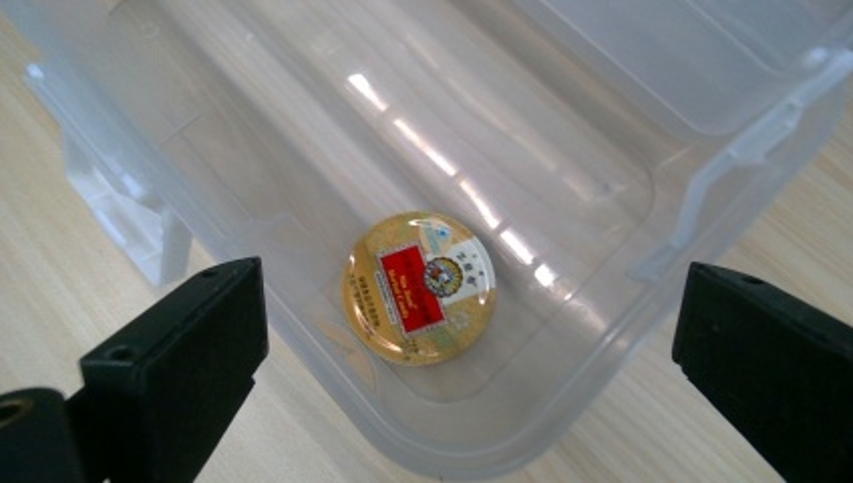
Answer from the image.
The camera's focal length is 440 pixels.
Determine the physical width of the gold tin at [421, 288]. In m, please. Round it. 0.07 meters
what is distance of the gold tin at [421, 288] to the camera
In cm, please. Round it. 20 centimeters
